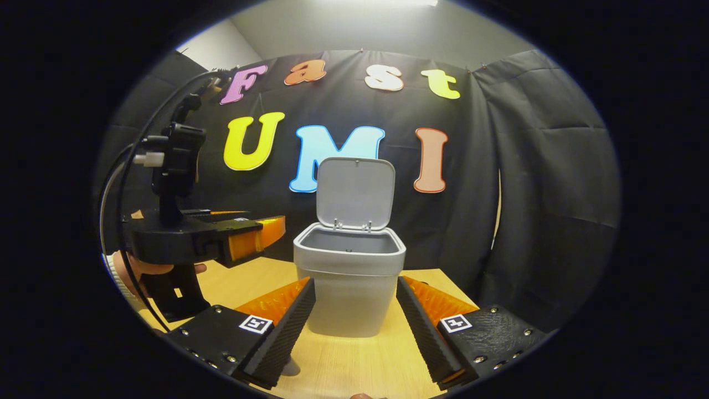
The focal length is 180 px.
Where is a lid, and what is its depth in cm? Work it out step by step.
Position in the image: (355, 179)
Edges: (316, 191), (392, 195)
Span in the image = sqrt((392 - 316)^2 + (195 - 191)^2) = 76 px
Real span: about 19.4 cm
Depth = focal length * real span / span in the image = 180 * 19.4 / 76 = 45.9 cm
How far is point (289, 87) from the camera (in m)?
0.62
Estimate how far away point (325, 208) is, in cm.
44.6
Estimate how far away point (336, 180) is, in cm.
42.9
